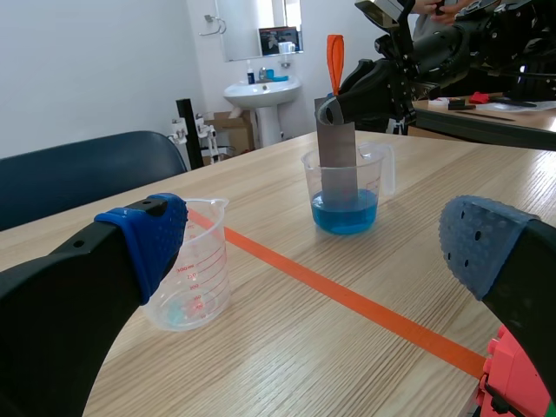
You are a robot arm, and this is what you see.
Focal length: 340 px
Not the pixel distance, the real one: how far is the spot at (336, 222) from the spot at (430, 60)? Use centimeters. Return JSON.
Answer: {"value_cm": 19.4}
What's the distance from my viewpoint to the spot at (430, 60)? Use centimeters. Return JSON.
Answer: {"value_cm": 34.1}
Distance from camera: which is greater, the spot at (340, 124) or the spot at (185, 44)? Return JSON.
Answer: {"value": "spot at (185, 44)"}
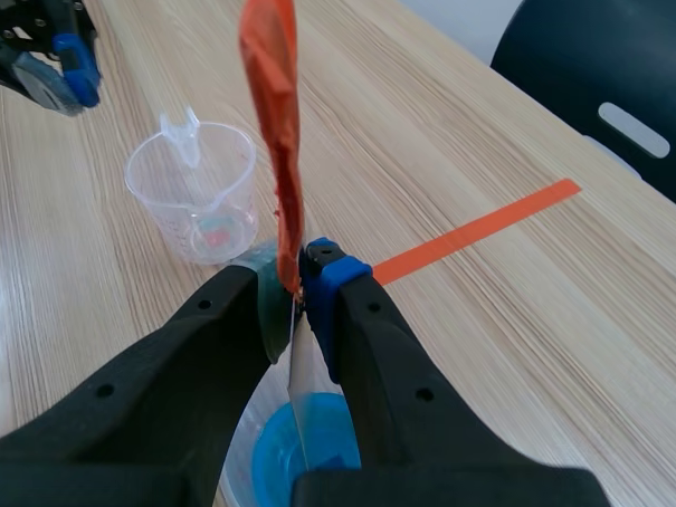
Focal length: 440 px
Not the pixel distance, the real one: how far is the spot at (97, 348) from the spot at (97, 232)? Use centimeters. Return JSON.
Answer: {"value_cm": 11.8}
What's the distance from my viewpoint to the spot at (255, 120)? Use centimeters. Return JSON.
Answer: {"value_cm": 48.9}
Distance from camera: which is greater, the spot at (97, 348) or the spot at (662, 484)? Return JSON.
Answer: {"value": "spot at (97, 348)"}
